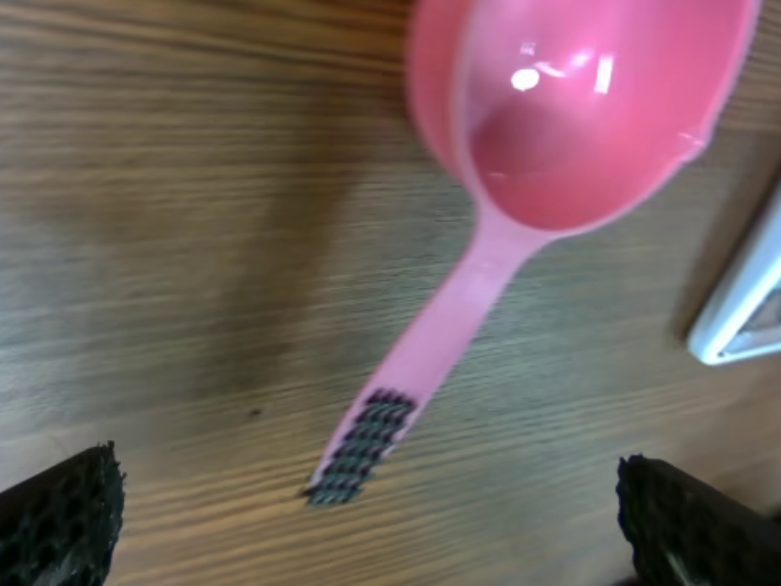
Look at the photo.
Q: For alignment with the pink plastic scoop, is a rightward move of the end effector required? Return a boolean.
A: true
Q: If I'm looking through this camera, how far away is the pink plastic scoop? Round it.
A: approximately 14 centimetres
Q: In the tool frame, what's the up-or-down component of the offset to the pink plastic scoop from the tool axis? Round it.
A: 6 centimetres up
